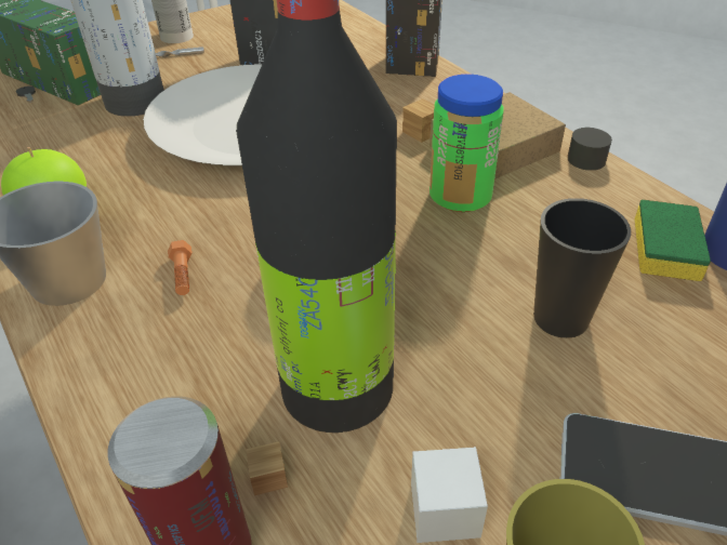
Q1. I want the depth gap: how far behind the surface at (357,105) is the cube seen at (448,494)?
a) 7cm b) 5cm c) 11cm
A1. a

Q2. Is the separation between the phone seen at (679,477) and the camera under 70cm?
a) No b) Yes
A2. b

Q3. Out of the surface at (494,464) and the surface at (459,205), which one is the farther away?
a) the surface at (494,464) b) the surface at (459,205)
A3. b

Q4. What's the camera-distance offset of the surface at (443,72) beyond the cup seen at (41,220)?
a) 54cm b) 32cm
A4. b

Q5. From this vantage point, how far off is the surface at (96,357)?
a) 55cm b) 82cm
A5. a

